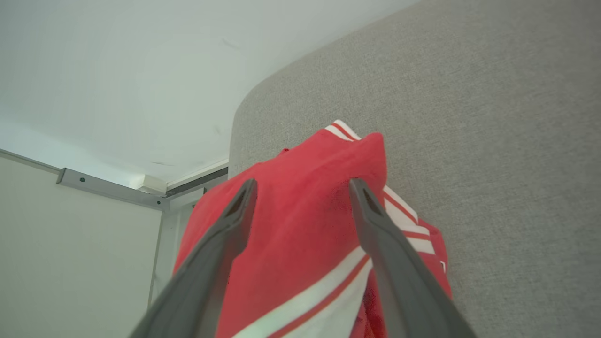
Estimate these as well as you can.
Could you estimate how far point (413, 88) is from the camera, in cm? 22.6 centimeters, roughly.
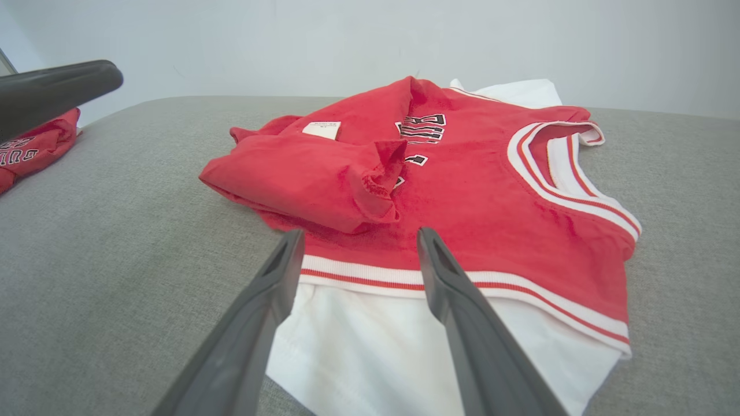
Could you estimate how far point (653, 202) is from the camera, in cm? 19.0 centimeters, roughly.
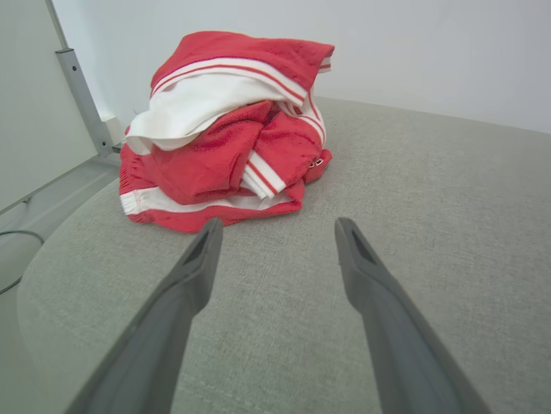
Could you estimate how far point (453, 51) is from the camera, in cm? 52.5 centimeters, roughly.
